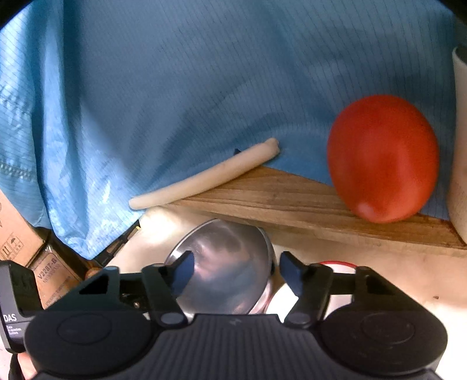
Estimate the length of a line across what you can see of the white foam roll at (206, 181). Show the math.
Real size ≈ 2.1 cm
Edges: (202, 171), (210, 189)
Size in the image = √((210 - 202)² + (189 - 171)²) = 20 px
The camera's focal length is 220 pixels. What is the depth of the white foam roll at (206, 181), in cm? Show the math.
Depth = focal length × real size / size in the image = 220 × 2.1 / 20 = 23.1 cm
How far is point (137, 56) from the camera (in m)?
0.173
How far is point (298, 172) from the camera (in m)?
0.183
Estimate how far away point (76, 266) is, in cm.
31.3
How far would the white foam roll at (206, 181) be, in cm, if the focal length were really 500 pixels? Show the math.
Depth = focal length × real size / size in the image = 500 × 2.1 / 20 = 52.5 cm
